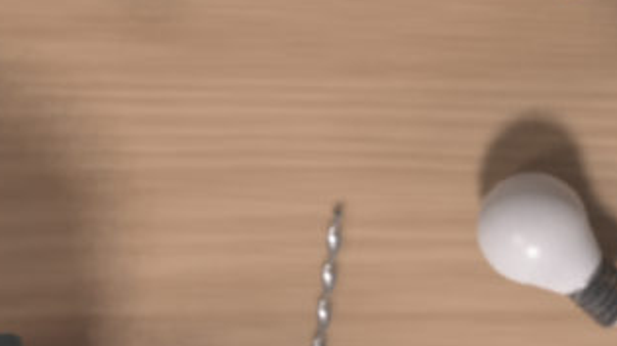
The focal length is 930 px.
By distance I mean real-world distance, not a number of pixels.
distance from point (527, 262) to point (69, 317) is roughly 12 cm
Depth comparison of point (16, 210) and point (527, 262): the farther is point (16, 210).
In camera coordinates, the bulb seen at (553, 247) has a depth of 21 cm.
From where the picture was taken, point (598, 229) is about 23 cm away.
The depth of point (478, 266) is 24 cm.
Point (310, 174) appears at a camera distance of 24 cm.
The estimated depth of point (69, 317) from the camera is 25 cm.
